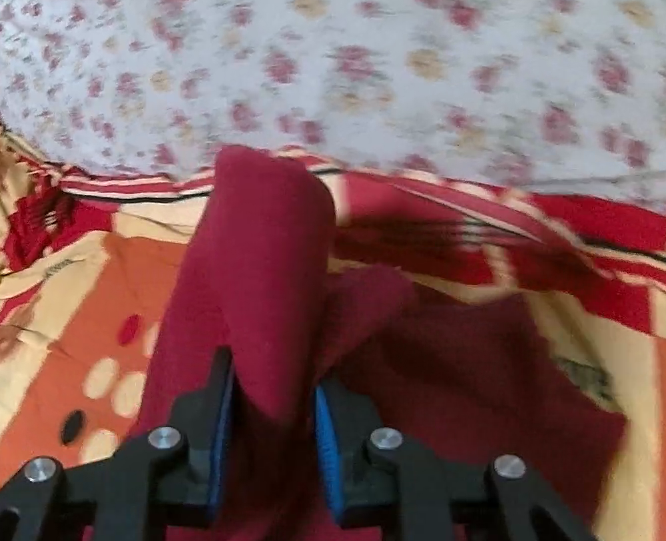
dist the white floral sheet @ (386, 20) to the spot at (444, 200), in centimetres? about 13.7 centimetres
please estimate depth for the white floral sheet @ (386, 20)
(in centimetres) about 25.4 centimetres
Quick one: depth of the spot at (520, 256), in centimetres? about 27.3 centimetres
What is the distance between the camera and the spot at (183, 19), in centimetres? about 30.4 centimetres
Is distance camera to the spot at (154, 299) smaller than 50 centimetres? yes
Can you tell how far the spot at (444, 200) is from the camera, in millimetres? about 280 millimetres
